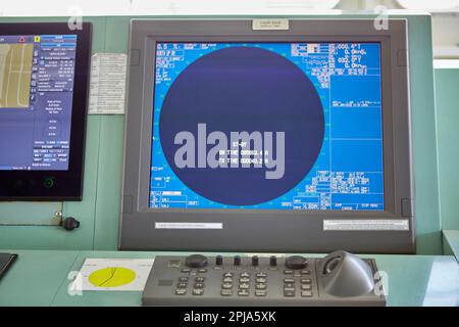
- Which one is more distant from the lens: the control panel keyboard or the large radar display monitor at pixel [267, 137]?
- The large radar display monitor
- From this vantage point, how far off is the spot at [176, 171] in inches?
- 47.4in
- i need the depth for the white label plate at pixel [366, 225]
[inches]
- 45.9in
